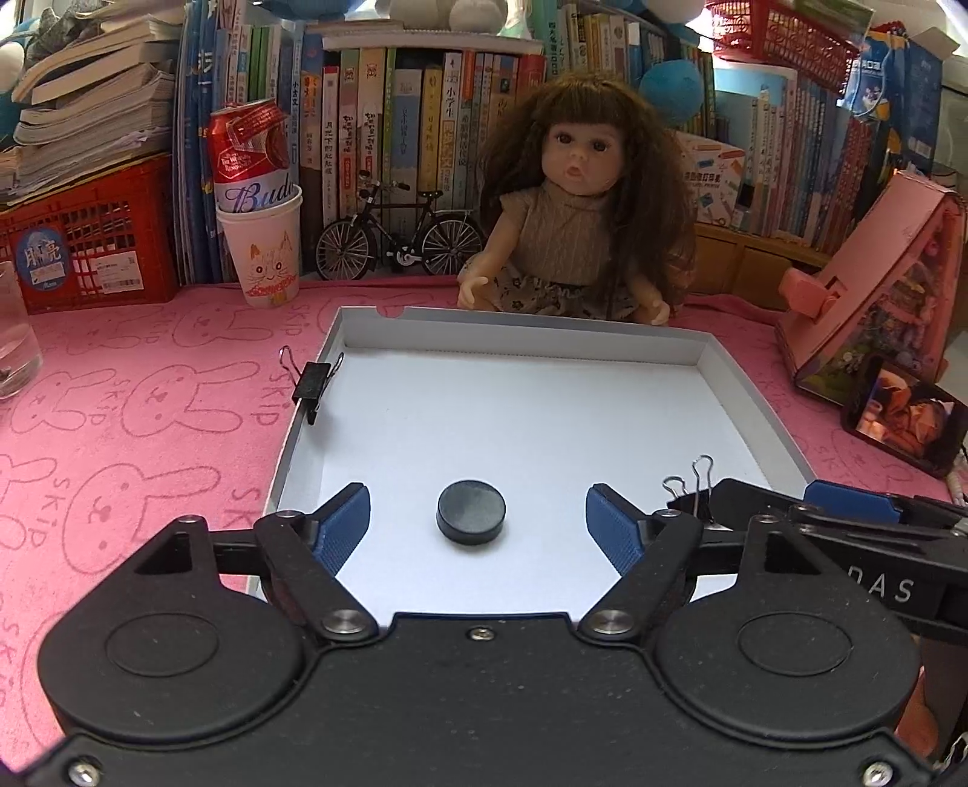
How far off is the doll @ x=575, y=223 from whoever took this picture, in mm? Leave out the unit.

361

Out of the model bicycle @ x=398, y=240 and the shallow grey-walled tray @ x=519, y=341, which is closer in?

shallow grey-walled tray

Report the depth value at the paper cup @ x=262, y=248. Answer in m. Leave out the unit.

0.34

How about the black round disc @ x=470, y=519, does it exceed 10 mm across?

Yep.

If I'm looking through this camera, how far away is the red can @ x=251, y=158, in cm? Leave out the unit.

29

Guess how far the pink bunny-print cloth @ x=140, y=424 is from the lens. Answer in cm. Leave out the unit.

25

